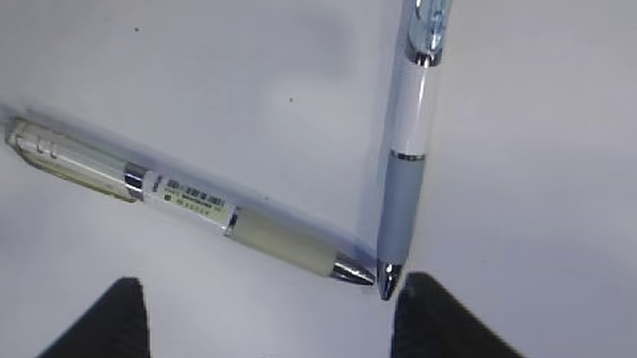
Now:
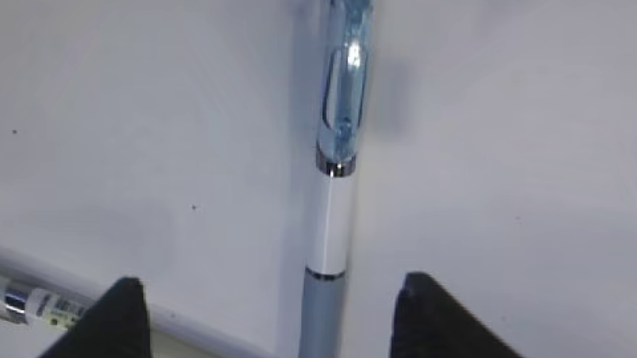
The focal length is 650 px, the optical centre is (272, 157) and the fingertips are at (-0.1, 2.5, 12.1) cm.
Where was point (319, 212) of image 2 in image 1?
[405, 101]
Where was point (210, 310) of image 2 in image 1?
[299, 194]
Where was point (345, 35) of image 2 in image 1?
out of view
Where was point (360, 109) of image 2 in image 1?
[449, 6]
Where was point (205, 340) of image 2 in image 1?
[293, 220]
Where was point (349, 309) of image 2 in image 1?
[425, 192]
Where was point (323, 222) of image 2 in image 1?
[409, 108]
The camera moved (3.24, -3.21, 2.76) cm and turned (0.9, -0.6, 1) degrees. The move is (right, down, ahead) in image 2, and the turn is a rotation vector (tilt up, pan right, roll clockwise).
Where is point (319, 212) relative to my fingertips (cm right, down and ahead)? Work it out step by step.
In image 1: (405, 101)
Lens distortion: small
Without the rotation = (405, 101) rotated by (-0.9, 0.6, -1) degrees = (411, 109)
Parallax in y = 109 - 212 = -103 px
Pixels from centre = 109 - 157 = -48 px
Depth = (focal length * move down - pixels from centre * move ahead) / parallax = (650 * (-3.21) - (-48) * 2.76) / (-103) = (-2086.5 - (-132.48)) / (-103) = -1954.02 / (-103) = 19.0 cm
Right of the camera = (x - centre x) * depth / focal length = (319 - 272) * 19.0 / 650 = 1.4 cm
Down from the camera = (y - centre y) * depth / focal length = (212 - 157) * 19.0 / 650 = 1.6 cm
From the fingertips = (right, down, depth) - fingertips = (1.4, 1.6, 19.0) - (-0.1, 2.5, 12.1) = (1.5, -0.9, 6.9) cm
If I closed now, would that point be between the fingertips? no
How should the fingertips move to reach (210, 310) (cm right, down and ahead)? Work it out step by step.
In image 1: (299, 194)
Lens distortion: small
Without the rotation = (299, 194) rotated by (-0.9, 0.6, -1) degrees = (307, 204)
Parallax in y = 204 - 310 = -106 px
Pixels from centre = 204 - 157 = 47 px
Depth = (focal length * move down - pixels from centre * move ahead) / parallax = (650 * (-3.21) - 47 * 2.76) / (-106) = (-2086.5 - 129.72) / (-106) = -2216.22 / (-106) = 20.9 cm
Right of the camera = (x - centre x) * depth / focal length = (210 - 272) * 20.9 / 650 = -2.0 cm
Down from the camera = (y - centre y) * depth / focal length = (310 - 157) * 20.9 / 650 = 4.9 cm
From the fingertips = (right, down, depth) - fingertips = (-2.0, 4.9, 20.9) - (-0.1, 2.5, 12.1) = (-1.9, 2.4, 8.8) cm
If I closed now, would that point be between the fingertips? no
